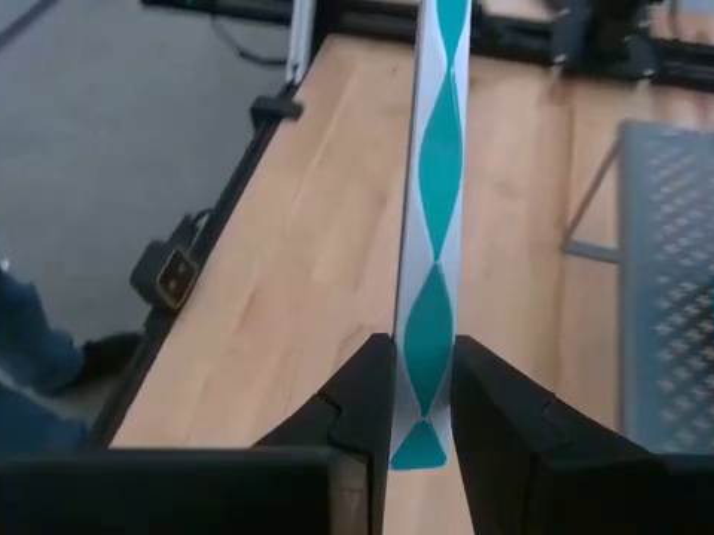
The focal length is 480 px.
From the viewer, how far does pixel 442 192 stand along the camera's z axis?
0.10 metres

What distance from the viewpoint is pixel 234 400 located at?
39.1 cm

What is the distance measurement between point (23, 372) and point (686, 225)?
4.013ft

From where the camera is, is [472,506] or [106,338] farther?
[106,338]

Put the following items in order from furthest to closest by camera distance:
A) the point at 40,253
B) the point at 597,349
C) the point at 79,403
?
the point at 40,253
the point at 79,403
the point at 597,349

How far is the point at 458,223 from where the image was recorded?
9.6 centimetres

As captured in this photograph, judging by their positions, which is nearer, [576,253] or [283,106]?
[576,253]

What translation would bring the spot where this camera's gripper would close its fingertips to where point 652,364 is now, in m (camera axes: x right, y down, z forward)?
(0.134, 0.030, 0.127)

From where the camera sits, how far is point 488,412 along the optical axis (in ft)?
0.24

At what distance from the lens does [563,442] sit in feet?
0.19

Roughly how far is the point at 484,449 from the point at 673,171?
0.31 m

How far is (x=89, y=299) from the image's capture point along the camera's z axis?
1363 millimetres

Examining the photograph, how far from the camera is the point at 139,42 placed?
2.02m

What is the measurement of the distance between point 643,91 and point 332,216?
42.1cm

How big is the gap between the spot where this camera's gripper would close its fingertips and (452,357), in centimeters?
1.3

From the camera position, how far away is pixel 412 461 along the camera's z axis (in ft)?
0.33

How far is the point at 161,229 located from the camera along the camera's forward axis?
58.74 inches

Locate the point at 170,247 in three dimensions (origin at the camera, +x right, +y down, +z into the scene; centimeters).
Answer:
(-15.5, -1.7, 40.9)

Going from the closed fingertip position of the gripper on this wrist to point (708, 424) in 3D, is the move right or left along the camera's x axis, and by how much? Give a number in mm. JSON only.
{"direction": "right", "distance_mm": 152}

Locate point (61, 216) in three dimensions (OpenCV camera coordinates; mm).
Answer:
(-912, -159, 1535)

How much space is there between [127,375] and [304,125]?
1.056ft

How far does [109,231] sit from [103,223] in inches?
1.50

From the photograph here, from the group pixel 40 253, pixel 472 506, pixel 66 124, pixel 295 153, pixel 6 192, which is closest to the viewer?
pixel 472 506

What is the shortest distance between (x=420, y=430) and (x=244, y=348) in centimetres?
33.3

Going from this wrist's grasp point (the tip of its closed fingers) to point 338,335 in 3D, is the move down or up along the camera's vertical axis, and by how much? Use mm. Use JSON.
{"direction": "down", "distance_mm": 39}

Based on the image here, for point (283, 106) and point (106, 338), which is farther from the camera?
point (106, 338)

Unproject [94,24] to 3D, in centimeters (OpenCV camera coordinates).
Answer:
(-111.2, -103.5, 210.0)
